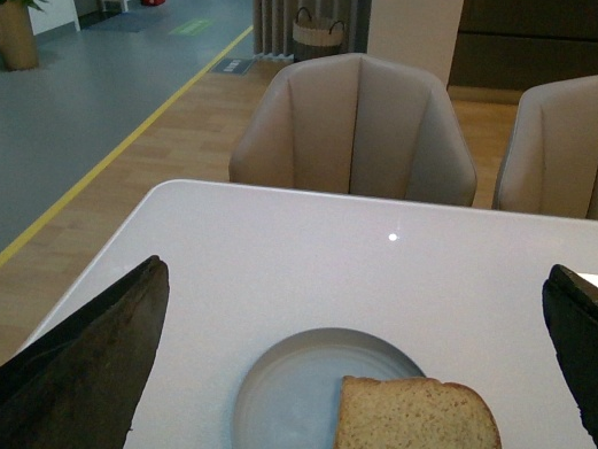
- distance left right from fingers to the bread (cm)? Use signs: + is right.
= 9
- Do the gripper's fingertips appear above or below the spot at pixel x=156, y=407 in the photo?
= above
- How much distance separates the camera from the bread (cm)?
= 41
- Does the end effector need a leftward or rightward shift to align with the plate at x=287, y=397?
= left
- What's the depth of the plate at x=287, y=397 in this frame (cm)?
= 45
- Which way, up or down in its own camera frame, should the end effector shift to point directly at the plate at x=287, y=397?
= down
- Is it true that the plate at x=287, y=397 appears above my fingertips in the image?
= no
